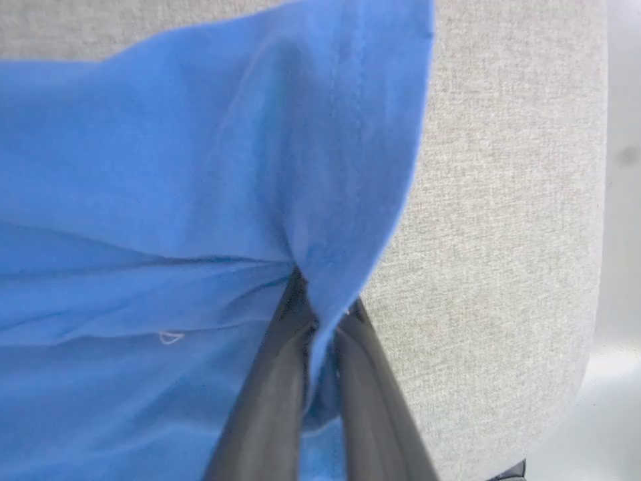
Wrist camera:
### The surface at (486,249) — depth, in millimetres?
Roughly 160 millimetres from the viewpoint.

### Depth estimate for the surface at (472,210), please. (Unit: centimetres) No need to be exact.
Maybe 15 centimetres.

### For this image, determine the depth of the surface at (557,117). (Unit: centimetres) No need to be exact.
It's about 16 centimetres away.

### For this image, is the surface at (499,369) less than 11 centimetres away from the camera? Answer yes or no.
no

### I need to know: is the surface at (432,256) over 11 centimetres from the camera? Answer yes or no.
yes

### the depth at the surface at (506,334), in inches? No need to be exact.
About 7 inches.

